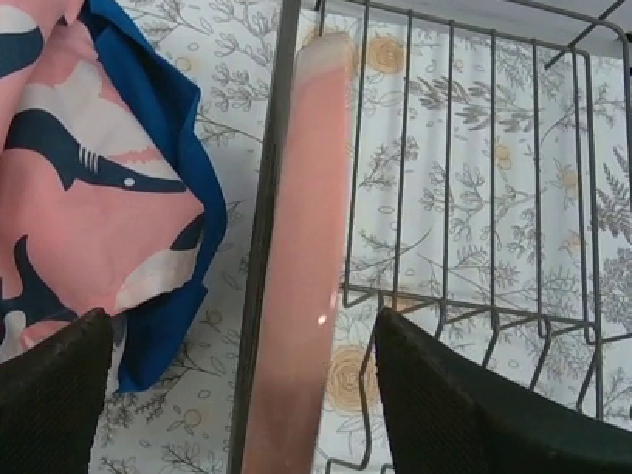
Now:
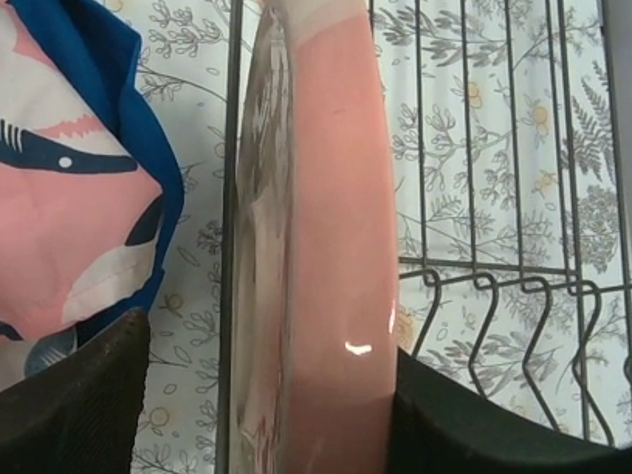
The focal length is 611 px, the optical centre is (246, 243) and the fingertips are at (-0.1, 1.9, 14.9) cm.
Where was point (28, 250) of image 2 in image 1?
[94, 248]
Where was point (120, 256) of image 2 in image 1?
[165, 258]
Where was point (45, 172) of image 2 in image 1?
[113, 189]
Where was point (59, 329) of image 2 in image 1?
[112, 314]
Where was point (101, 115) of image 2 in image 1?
[161, 148]
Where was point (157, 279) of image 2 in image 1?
[198, 291]
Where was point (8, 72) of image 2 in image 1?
[92, 111]
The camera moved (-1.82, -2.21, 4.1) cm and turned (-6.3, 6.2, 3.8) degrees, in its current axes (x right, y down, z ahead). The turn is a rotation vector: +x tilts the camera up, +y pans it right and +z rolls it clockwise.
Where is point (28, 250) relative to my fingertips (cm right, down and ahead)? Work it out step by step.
In image 1: (94, 248)
Lens distortion: small
With the camera's turn undone = (94, 248) rotated by (6.3, -6.2, -3.8) degrees = (19, 192)
Shift in y = 192 - 250 = -58 px
Pixels from centre = 192 - 243 = -51 px
Depth = (focal length * move down - pixels from centre * move ahead) / shift = (611 * (-2.21) - (-51) * 4.1) / (-58) = (-1350.31 - (-209.1)) / (-58) = -1141.21 / (-58) = 19.7 cm
Right of the camera = (x - centre x) * depth / focal length = (28 - 246) * 19.7 / 611 = -7.0 cm
Down from the camera = (y - centre y) * depth / focal length = (250 - 243) * 19.7 / 611 = 0.2 cm
Offset = (right, down, depth) - fingertips = (-7.0, 0.2, 19.7) - (-0.1, 1.9, 14.9) = (-6.9, -1.7, 4.8) cm
Is that point where the fingertips would close? no
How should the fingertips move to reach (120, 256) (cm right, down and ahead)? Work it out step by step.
In image 1: (165, 258)
Lens distortion: small
With the camera's turn undone = (165, 258) rotated by (6.3, -6.2, -3.8) degrees = (95, 198)
Shift in y = 198 - 256 = -58 px
Pixels from centre = 198 - 243 = -45 px
Depth = (focal length * move down - pixels from centre * move ahead) / shift = (611 * (-2.21) - (-45) * 4.1) / (-58) = (-1350.31 - (-184.5)) / (-58) = -1165.81 / (-58) = 20.1 cm
Right of the camera = (x - centre x) * depth / focal length = (120 - 246) * 20.1 / 611 = -4.1 cm
Down from the camera = (y - centre y) * depth / focal length = (256 - 243) * 20.1 / 611 = 0.4 cm
Offset = (right, down, depth) - fingertips = (-4.1, 0.4, 20.1) - (-0.1, 1.9, 14.9) = (-4.0, -1.5, 5.2) cm
Is that point where the fingertips would close? no
